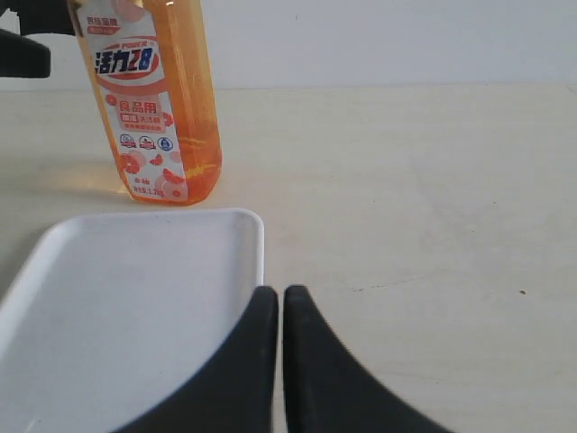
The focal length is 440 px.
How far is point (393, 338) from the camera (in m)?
0.312
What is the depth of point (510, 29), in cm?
60.3
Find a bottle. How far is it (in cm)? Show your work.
Location: (142, 47)
Endpoints: (98, 106), (212, 90)
Size in pixels = sqrt((212 - 98)**2 + (106 - 90)**2) = 115 px
True size ~ 9.6 cm
Depth = focal length * true size / size in pixels = 440 * 9.6 / 115 = 36.7 cm
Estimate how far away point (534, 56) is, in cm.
62.6
